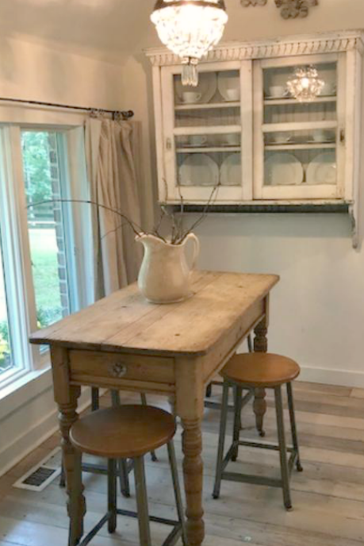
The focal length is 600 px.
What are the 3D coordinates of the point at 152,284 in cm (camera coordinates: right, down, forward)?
(-12, 5, 245)

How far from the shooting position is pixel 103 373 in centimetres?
209

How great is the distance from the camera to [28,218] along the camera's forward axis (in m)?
3.28

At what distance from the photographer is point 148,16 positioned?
3716 mm

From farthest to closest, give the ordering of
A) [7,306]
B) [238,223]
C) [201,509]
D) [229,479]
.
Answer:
[238,223]
[7,306]
[229,479]
[201,509]

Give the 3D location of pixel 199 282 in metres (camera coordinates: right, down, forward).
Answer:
(0.08, 0.05, 2.83)

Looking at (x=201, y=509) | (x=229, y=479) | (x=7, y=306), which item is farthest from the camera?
(x=7, y=306)

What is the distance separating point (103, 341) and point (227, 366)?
0.84 meters

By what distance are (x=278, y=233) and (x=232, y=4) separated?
1410mm

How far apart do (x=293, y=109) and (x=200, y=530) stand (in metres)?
2.38

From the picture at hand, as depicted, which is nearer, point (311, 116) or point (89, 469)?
point (89, 469)

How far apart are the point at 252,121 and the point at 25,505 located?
2.35 metres

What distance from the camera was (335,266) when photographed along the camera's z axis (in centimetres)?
373

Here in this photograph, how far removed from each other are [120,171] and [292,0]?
1417mm

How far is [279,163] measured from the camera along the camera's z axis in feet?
11.7

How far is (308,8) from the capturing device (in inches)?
136

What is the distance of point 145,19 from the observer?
3.71 m

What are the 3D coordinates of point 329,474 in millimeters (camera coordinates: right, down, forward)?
(696, 952, 2801)

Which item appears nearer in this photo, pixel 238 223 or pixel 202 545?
pixel 202 545

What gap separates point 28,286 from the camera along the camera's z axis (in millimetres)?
3200

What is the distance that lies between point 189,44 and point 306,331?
2.26m

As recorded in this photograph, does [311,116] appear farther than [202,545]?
Yes

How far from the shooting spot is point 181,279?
8.10ft
